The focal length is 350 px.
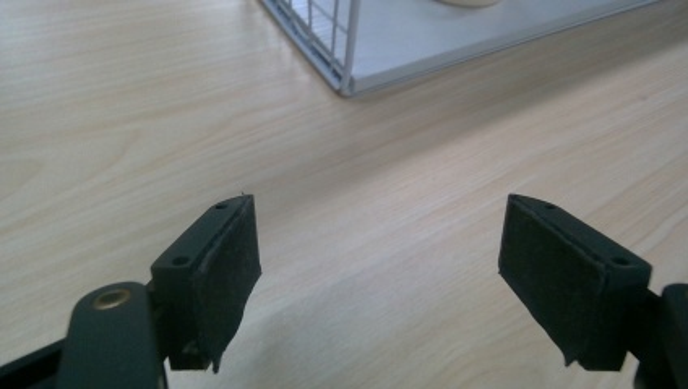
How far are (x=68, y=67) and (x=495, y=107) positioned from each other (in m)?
0.248

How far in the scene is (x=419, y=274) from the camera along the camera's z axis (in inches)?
5.82

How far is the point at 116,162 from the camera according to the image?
0.536ft

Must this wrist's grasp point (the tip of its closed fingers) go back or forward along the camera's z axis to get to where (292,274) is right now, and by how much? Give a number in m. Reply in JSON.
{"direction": "forward", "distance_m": 0.029}

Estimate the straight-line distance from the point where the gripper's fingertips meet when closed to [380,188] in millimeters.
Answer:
59

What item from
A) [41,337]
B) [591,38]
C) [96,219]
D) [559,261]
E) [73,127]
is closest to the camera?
[559,261]

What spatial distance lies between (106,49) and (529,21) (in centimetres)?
27.8

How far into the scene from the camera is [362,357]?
127 mm

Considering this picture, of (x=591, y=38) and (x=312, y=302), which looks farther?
(x=591, y=38)

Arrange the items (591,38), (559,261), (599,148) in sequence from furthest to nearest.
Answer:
(591,38)
(599,148)
(559,261)

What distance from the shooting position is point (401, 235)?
157 mm

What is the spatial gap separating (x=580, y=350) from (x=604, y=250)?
21 millimetres

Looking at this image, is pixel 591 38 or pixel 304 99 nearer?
pixel 304 99

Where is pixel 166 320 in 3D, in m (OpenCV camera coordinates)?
(-0.033, 0.023, 0.065)

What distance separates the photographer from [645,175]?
0.637ft

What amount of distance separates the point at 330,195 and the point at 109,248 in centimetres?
9.3

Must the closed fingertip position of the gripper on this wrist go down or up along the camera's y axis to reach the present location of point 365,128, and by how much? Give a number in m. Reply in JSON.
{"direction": "up", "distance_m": 0.044}

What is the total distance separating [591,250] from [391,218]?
97 millimetres

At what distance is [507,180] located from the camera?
182mm

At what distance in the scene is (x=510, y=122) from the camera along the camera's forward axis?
20.8 centimetres

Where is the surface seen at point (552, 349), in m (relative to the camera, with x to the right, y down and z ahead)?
(0.081, 0.060, 0.136)

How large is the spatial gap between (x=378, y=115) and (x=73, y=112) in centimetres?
15.9

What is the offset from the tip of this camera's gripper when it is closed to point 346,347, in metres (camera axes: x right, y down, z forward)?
(-0.009, 0.049, 0.015)

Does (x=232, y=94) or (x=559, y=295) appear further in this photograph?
(x=232, y=94)

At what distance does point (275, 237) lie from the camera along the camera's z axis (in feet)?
0.494

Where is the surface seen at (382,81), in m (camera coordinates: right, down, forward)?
(0.022, -0.065, 0.203)

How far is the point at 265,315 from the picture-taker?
0.132 meters
